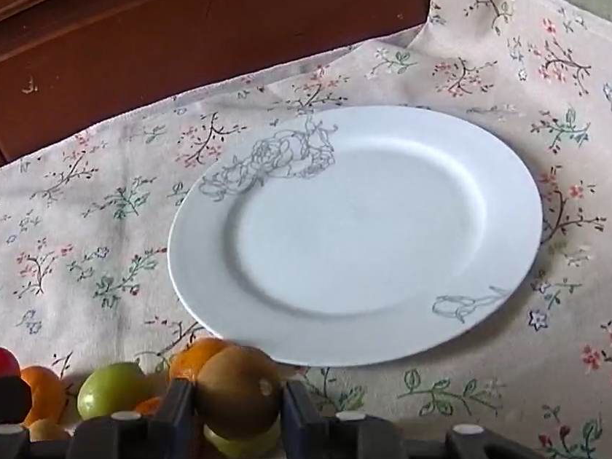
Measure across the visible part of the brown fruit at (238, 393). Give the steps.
Physical size ≈ 2.5 cm
Endpoints: (238, 347), (238, 438)
Size in pixels = 438 - 347 = 91 px
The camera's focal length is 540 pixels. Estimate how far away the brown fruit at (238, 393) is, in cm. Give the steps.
Distance from the camera = focal length · physical size / size in pixels = 540 · 2.5 / 91 = 14.8 cm
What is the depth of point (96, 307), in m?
0.306
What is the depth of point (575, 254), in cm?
22.9
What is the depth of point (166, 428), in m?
0.106
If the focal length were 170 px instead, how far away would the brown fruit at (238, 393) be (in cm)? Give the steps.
Distance from the camera = focal length · physical size / size in pixels = 170 · 2.5 / 91 = 4.7 cm
